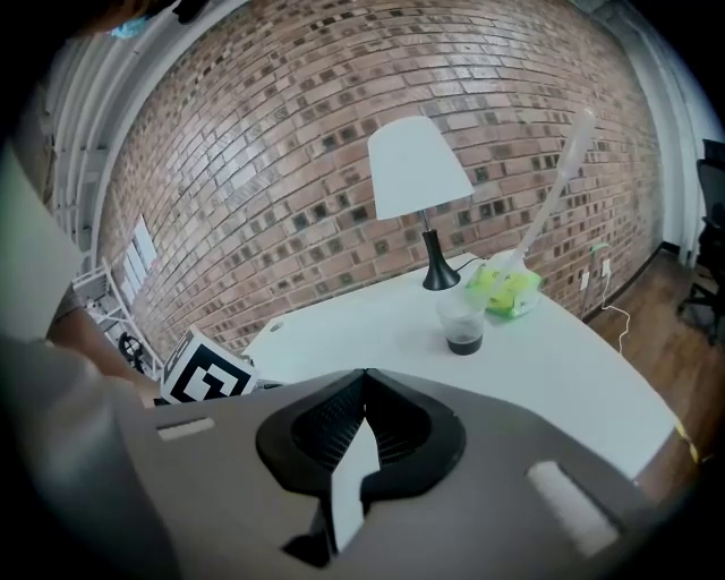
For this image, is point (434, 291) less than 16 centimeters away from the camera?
Nope.
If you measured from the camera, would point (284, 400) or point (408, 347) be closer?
Point (284, 400).
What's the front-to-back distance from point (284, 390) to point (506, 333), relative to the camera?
13.1 centimeters.
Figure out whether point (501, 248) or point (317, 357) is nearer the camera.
Point (317, 357).
